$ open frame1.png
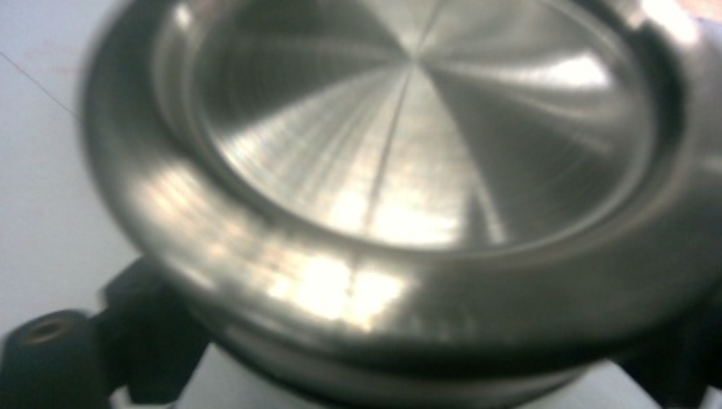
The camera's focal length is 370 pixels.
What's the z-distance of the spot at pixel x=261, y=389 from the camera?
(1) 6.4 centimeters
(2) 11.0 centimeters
2
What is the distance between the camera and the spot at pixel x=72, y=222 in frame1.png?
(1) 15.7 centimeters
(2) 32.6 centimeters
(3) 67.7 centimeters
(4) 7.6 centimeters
1
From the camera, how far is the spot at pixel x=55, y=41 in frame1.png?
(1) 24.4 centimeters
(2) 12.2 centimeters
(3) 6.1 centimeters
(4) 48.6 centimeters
1
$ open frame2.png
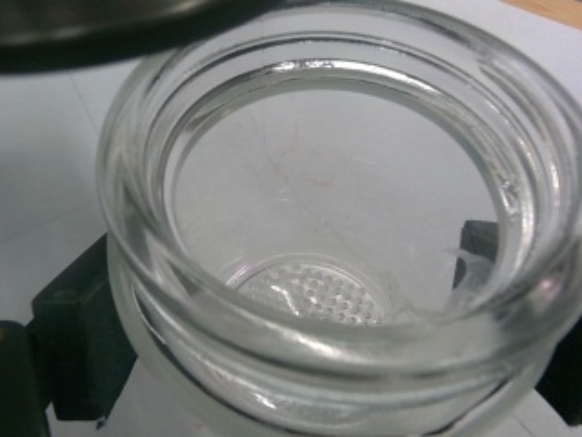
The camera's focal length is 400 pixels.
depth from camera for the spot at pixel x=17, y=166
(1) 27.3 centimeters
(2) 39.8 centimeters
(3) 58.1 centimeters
1
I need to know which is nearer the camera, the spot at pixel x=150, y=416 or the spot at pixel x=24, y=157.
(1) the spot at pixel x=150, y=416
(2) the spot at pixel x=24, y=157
1
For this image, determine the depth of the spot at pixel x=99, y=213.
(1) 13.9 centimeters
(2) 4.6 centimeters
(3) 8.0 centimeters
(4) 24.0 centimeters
4
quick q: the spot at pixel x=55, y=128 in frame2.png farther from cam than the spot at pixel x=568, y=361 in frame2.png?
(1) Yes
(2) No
1
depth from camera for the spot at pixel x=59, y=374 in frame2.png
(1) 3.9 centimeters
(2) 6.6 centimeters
2
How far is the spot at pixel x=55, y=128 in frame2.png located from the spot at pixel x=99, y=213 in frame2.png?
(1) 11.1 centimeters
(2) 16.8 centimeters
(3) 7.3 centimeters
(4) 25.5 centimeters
1
